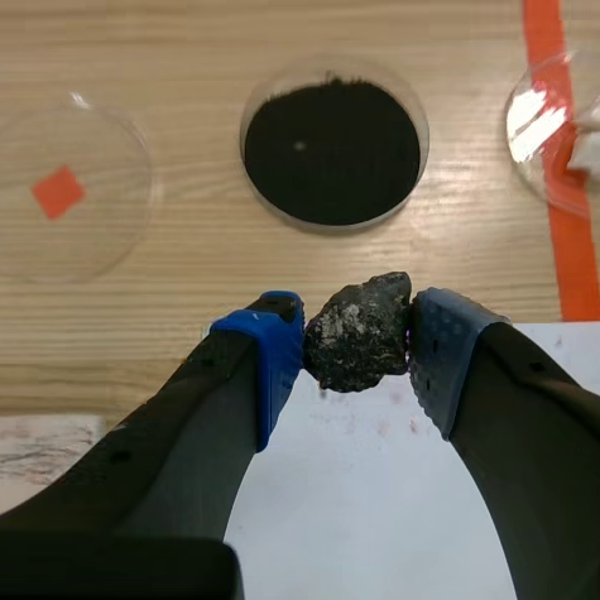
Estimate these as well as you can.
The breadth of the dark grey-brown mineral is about 1.1 inches.
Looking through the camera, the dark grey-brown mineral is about 5.0 inches away.
